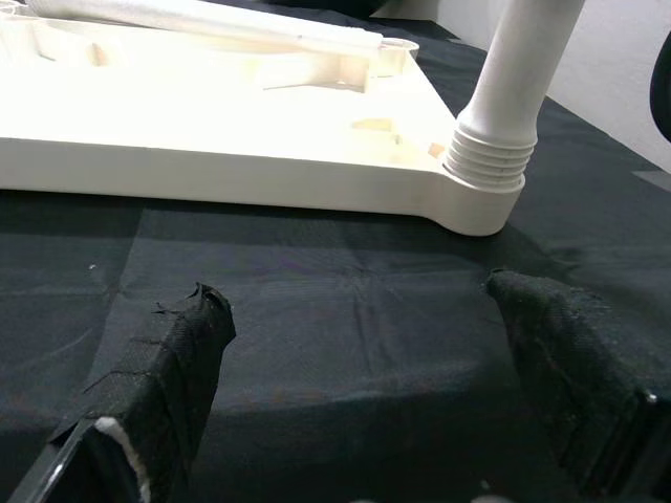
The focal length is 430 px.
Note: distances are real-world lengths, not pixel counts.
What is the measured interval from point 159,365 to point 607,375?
0.230ft

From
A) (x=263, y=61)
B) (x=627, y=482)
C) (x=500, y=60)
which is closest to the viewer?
(x=627, y=482)

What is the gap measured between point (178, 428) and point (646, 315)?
8.78 inches

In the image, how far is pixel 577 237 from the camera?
0.25m

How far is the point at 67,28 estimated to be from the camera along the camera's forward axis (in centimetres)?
35.9

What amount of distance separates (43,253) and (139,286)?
49mm

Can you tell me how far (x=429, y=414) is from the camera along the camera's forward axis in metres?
0.16

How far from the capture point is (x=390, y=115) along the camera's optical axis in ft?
1.16

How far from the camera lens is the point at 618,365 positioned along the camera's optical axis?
64mm

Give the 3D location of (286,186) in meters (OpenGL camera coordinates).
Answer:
(-0.028, 0.035, -0.228)

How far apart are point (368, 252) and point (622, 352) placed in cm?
15.5

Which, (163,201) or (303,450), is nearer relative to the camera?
(303,450)

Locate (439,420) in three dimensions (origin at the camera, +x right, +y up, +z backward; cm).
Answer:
(3.8, -6.3, -16.0)

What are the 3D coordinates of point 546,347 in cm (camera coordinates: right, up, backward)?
(3.9, -1.8, -8.1)

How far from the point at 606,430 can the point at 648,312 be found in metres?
0.18

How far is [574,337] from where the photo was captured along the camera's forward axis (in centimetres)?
7.3

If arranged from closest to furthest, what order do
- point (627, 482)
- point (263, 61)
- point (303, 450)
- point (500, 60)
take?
point (627, 482) → point (303, 450) → point (500, 60) → point (263, 61)

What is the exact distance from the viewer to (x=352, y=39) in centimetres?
39.4

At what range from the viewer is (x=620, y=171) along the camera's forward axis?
0.35 meters

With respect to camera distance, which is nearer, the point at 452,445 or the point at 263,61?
the point at 452,445

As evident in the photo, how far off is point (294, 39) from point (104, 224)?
262mm

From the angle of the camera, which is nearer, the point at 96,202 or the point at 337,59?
the point at 96,202

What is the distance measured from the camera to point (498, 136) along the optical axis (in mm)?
220
